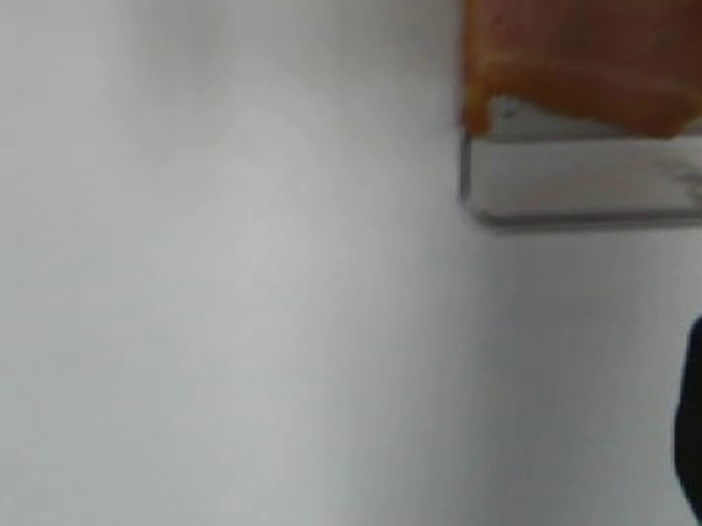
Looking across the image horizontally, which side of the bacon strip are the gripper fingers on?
left

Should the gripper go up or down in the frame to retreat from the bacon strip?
down

